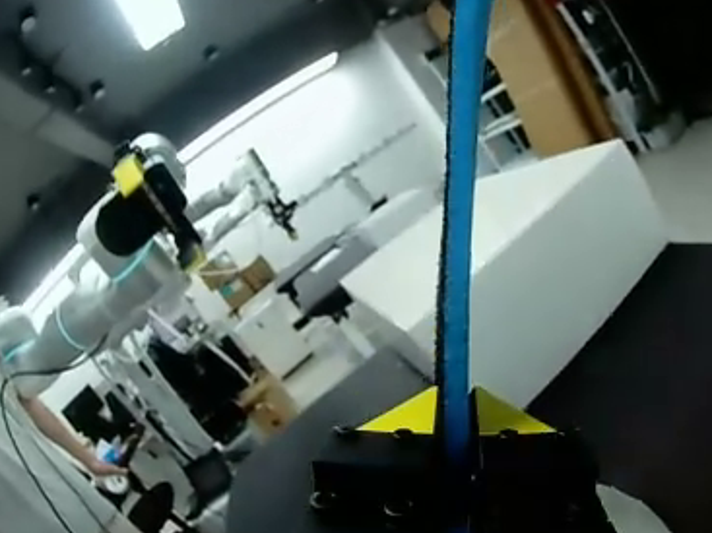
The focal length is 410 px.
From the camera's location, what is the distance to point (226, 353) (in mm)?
4426

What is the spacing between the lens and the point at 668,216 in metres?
1.70

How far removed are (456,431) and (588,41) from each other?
3.40 meters

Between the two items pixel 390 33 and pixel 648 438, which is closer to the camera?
pixel 648 438

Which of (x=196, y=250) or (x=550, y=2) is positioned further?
(x=550, y=2)

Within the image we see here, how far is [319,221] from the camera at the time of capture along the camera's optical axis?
4.54 m

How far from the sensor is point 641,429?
23.1 cm

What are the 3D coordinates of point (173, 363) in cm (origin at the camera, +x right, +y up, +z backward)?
(-198.8, -101.7, -401.1)

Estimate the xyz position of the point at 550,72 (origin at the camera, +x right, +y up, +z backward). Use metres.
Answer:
(1.433, 1.517, -2.663)

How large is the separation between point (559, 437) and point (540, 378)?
30.4 cm

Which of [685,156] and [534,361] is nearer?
[534,361]

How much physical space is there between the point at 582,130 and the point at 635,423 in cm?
314.1

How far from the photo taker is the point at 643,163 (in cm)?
246.8

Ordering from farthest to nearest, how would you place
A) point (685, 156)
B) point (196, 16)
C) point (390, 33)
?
point (390, 33) > point (196, 16) > point (685, 156)

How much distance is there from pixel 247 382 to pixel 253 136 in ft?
9.10

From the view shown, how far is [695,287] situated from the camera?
0.29 metres

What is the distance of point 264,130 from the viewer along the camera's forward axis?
15.207ft

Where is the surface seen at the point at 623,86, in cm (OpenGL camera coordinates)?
(205.1, 145.4, -252.0)

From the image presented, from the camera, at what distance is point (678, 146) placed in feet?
7.38

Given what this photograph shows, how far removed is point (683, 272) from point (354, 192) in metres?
3.82

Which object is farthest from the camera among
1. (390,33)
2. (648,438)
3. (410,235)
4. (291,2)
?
(390,33)

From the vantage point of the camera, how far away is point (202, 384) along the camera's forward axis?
4.07m

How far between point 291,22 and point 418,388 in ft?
16.90
